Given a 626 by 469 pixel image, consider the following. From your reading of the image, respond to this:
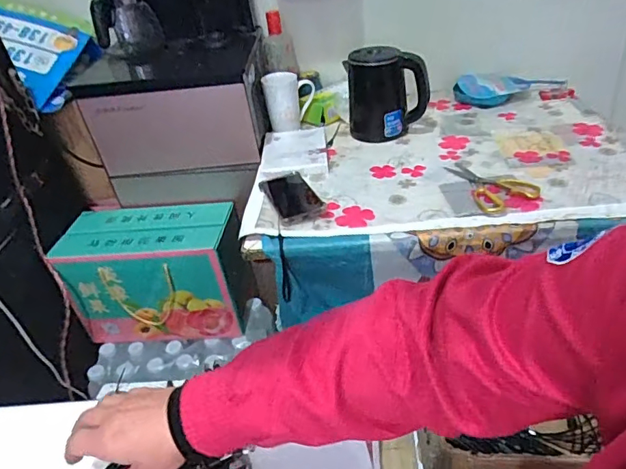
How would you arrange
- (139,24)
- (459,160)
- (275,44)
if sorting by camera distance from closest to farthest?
(459,160) < (139,24) < (275,44)

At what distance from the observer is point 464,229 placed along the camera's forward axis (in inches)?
29.62

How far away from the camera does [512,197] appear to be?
0.787 metres

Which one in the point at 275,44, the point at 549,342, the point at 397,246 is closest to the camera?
the point at 549,342

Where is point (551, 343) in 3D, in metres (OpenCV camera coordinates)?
(0.150, 0.069, 0.297)

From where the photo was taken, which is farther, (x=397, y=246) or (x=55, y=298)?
(x=55, y=298)

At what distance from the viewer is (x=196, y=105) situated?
926 mm

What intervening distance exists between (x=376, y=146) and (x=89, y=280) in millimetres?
622

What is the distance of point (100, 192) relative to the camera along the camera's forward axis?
1091 mm

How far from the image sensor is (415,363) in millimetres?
381

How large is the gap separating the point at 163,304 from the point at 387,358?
70.6 cm

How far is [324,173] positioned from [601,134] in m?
0.561

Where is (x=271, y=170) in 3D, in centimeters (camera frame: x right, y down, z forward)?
(-7.5, -12.0, 93.0)

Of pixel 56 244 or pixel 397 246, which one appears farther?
pixel 56 244

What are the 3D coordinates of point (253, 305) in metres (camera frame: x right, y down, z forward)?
(-0.131, 0.159, 1.116)

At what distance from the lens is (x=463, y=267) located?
0.383 m

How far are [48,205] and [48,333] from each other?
237 mm

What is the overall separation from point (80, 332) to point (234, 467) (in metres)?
0.718

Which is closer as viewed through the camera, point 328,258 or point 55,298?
point 328,258

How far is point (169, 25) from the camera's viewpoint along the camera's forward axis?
1100 mm

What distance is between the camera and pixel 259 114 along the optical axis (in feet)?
3.342

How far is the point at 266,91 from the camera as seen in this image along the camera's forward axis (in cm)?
105.8

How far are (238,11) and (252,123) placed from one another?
0.268 m
